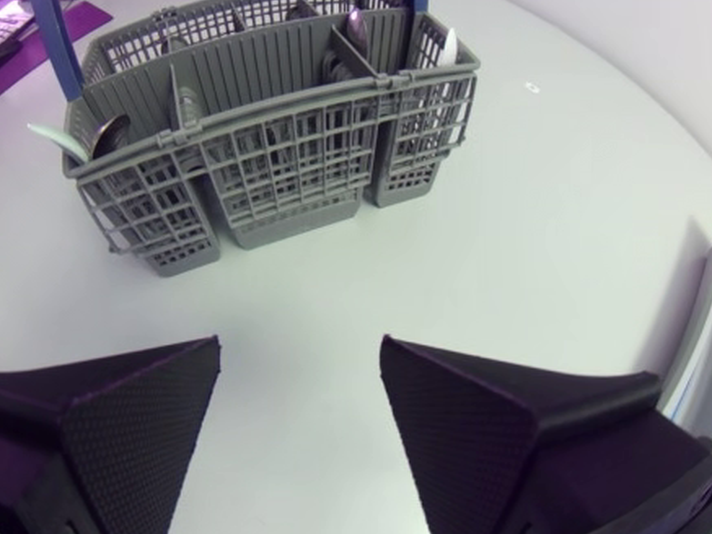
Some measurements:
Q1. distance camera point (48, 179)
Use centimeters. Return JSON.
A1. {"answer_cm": 26.1}

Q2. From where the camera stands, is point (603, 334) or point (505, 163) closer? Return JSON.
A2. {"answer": "point (603, 334)"}

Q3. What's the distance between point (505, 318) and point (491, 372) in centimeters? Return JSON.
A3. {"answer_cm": 18.3}

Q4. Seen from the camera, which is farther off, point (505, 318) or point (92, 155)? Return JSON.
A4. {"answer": "point (505, 318)"}

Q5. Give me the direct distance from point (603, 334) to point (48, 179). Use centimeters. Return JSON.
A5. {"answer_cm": 50.8}

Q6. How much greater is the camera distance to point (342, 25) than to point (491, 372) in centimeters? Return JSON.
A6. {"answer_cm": 12.2}

